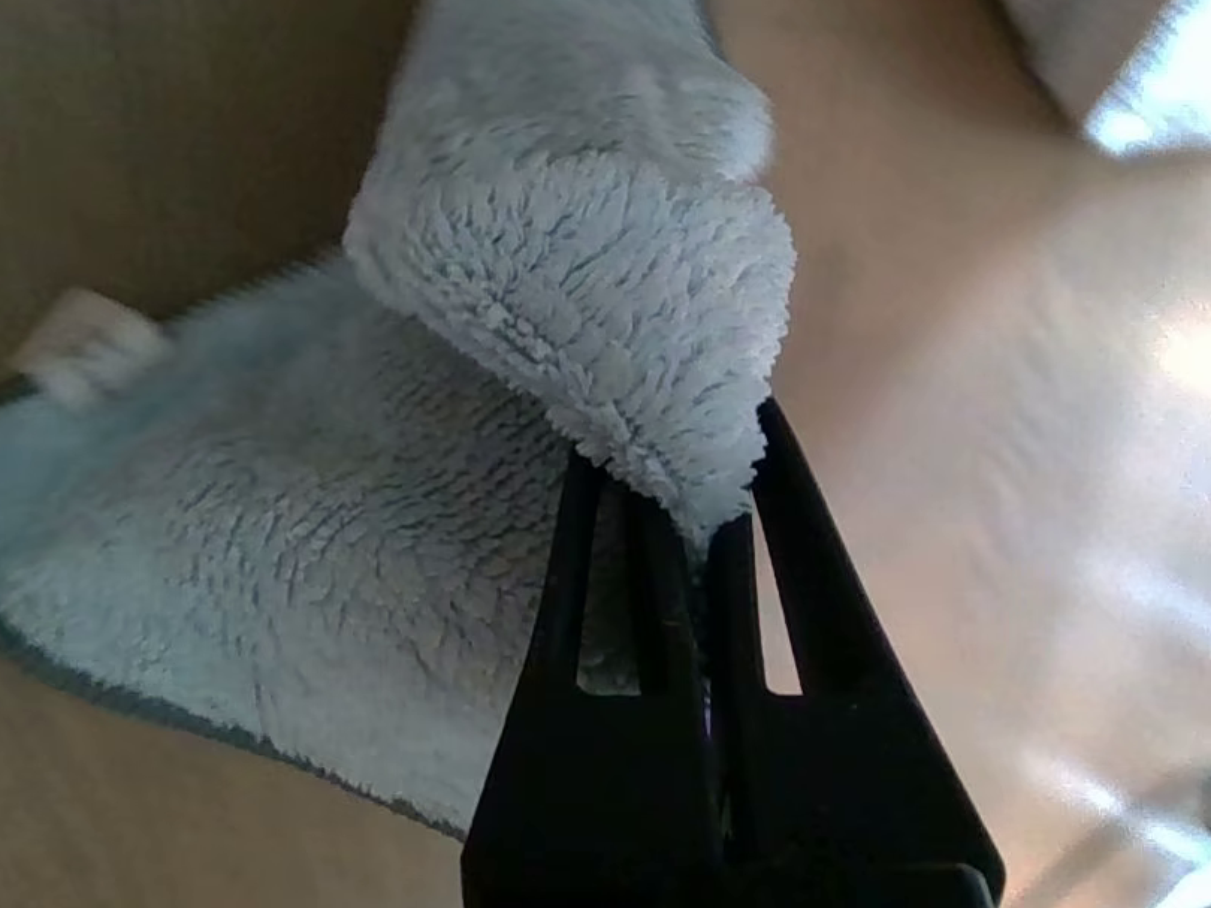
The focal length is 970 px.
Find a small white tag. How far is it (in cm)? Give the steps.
Position in the image: (91, 347)
Edge pixels: (54, 397), (127, 308)
Apparent span = √((127 - 54)² + (397 - 308)²) = 115 px
Physical span ≈ 2.2 cm
Depth = focal length · physical span / apparent span = 970 · 2.2 / 115 = 18.6 cm
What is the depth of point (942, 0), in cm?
30.4
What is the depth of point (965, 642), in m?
0.475
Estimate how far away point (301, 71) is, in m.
0.199
